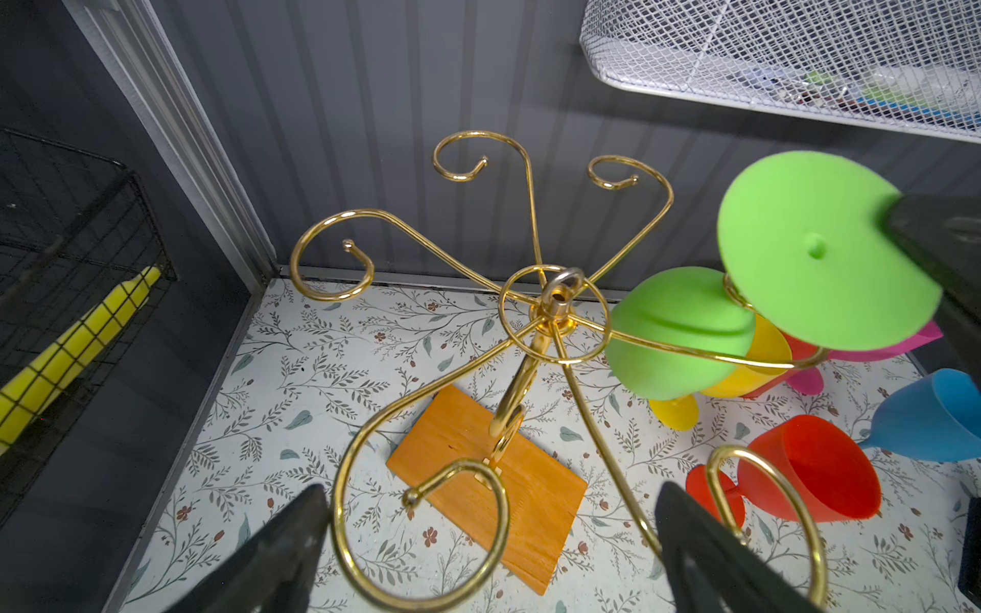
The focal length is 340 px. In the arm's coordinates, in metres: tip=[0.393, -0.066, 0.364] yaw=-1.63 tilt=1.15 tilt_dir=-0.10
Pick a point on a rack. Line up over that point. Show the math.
Rack: at (552, 313)
Going straight down, the gripper lands at: (454, 579)
Gap right in the image ≈ 0.035 m
Gap up in the image ≈ 0.084 m
Image right, in the arm's axes = (cos(yaw), sin(yaw)) = (cos(-1.63), sin(-1.63)) = (-0.059, -0.998)
Image up, in the arm's axes = (-sin(yaw), cos(yaw)) = (0.998, -0.059)
Move = gap right × image right + gap up × image up = 0.035 × (-0.059, -0.998) + 0.084 × (0.998, -0.059) = (0.082, -0.040) m
Target = tip + move = (0.393, -0.066) + (0.082, -0.040) = (0.475, -0.106) m
Distance to move = √(0.082² + (-0.040)²) = 0.091 m
Lined up before the move (within 0.02 m)? 0.091 ≥ 0.02, so no
